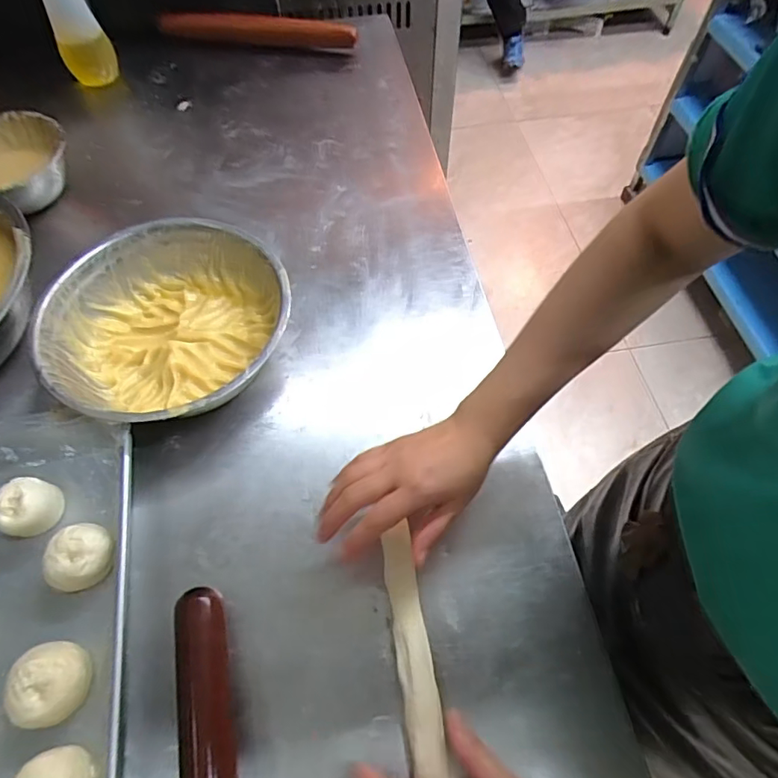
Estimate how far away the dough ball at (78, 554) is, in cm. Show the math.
Endpoints: (42, 558), (112, 558)
Real span ≈ 6.2 cm
Apparent span = 112 - 42 = 70 px
Focal length ≈ 520 px
Distance = focal length × real span / apparent span = 520 × 6.2 / 70 = 46.1 cm
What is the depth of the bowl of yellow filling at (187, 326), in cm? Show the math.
Endpoints: (34, 320), (288, 320)
Real span ≈ 27.6 cm
Apparent span = 288 - 34 = 254 px
Distance = focal length × real span / apparent span = 520 × 27.6 / 254 = 56.5 cm
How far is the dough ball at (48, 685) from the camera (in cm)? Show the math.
Endpoints: (5, 685), (90, 685)
Real span ≈ 6.7 cm
Apparent span = 90 - 5 = 85 px
Distance = focal length × real span / apparent span = 520 × 6.7 / 85 = 41.0 cm
